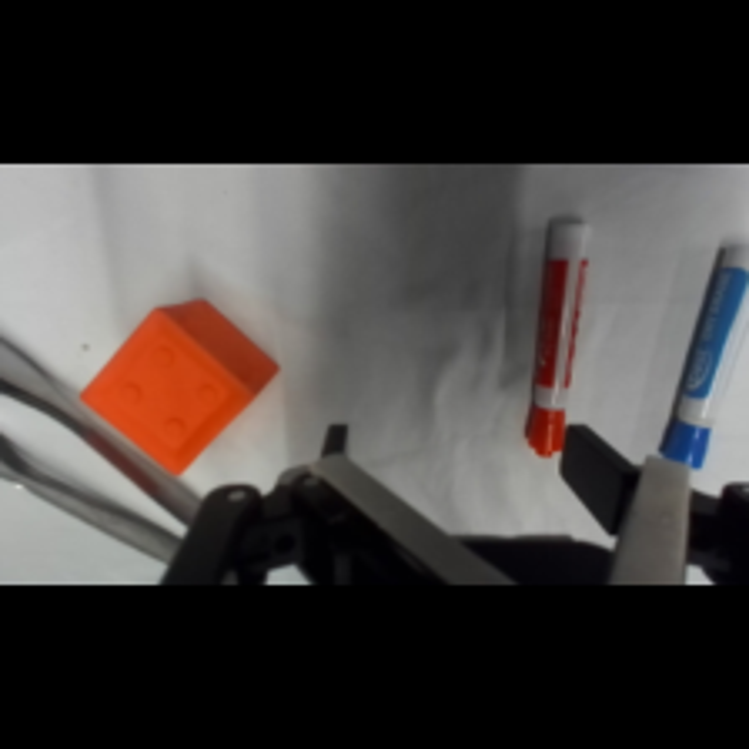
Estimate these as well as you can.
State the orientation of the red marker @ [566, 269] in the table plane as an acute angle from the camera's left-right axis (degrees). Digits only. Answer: 89
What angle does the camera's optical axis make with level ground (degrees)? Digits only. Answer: 76
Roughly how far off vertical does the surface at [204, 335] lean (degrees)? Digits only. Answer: 2
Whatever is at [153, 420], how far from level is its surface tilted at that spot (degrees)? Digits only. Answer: 1
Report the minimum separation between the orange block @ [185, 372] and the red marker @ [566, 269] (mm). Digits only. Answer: 143
